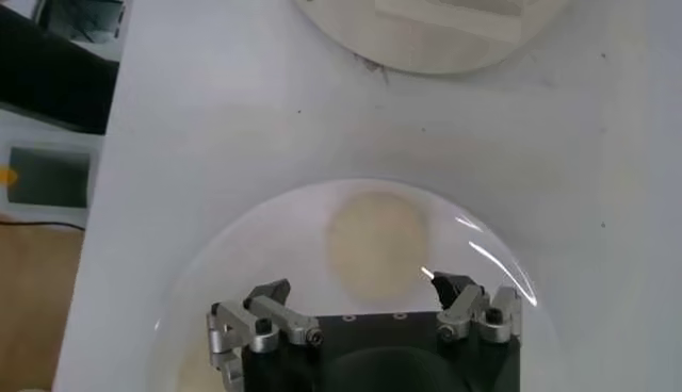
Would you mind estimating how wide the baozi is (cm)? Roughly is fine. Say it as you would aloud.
nine centimetres
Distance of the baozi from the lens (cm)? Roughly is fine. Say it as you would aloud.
thirty centimetres
